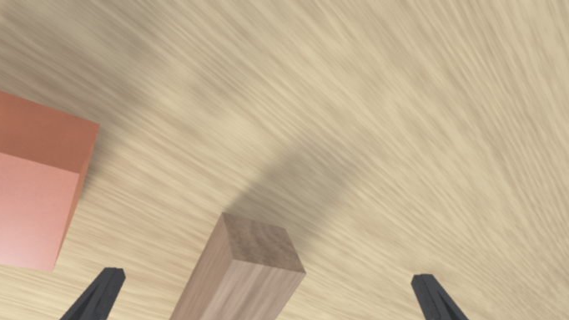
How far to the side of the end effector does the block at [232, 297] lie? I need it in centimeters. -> 1.6cm left
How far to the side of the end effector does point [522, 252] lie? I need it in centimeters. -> 18.7cm right
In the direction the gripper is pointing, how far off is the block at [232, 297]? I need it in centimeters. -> About 1.3cm
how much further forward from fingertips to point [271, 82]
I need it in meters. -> About 0.055m
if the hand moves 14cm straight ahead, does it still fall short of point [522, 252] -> No
